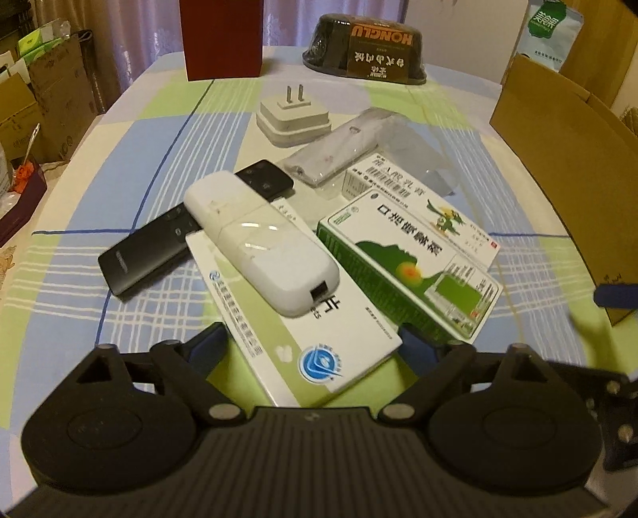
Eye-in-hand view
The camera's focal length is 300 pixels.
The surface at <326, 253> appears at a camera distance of 0.150 m.
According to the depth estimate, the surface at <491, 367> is 0.080 m from the camera.
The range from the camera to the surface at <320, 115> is 0.258 m.
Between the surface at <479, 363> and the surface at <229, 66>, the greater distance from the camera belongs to the surface at <229, 66>.
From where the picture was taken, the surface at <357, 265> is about 0.167 m away.
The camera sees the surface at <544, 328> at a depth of 0.173 m.
